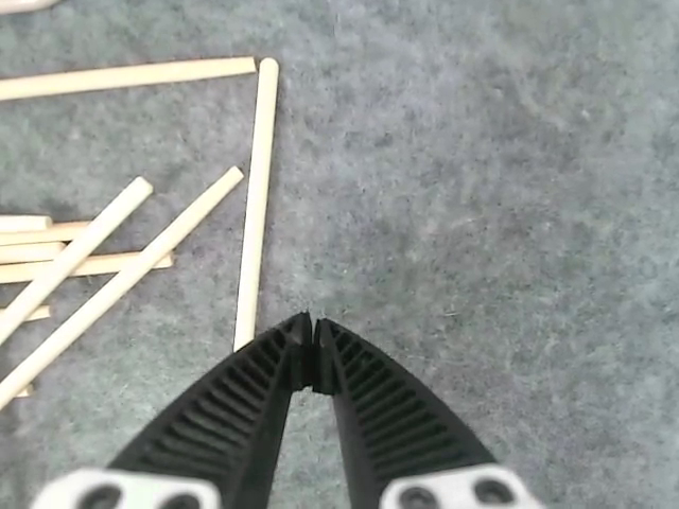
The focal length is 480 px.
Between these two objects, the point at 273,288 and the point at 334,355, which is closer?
the point at 334,355

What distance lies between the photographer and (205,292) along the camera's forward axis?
0.149m

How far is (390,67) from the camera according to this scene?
0.486 ft

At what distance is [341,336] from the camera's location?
12.0 centimetres

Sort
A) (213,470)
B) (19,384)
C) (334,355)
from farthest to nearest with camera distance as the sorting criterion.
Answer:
(19,384)
(334,355)
(213,470)

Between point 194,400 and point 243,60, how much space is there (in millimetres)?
100

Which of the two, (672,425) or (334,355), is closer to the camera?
(334,355)

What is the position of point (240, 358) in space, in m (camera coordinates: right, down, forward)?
(-0.021, 0.025, 0.110)

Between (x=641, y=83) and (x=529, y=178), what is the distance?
0.045 meters

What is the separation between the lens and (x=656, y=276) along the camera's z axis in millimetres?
148

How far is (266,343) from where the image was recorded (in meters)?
0.117

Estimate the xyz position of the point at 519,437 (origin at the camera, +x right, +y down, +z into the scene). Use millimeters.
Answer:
(56, 57, 148)

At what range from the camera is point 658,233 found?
0.484ft

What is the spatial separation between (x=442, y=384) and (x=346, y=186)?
6.8 cm

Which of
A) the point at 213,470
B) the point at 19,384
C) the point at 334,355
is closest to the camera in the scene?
the point at 213,470

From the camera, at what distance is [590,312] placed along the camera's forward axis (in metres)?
0.148

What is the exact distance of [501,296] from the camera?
0.148 meters

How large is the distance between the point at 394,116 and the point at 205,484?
11.3 centimetres

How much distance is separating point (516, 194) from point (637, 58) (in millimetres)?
55

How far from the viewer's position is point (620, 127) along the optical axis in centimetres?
14.7

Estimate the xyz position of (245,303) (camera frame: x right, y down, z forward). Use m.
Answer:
(-0.027, 0.017, 0.147)

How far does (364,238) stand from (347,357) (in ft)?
0.150
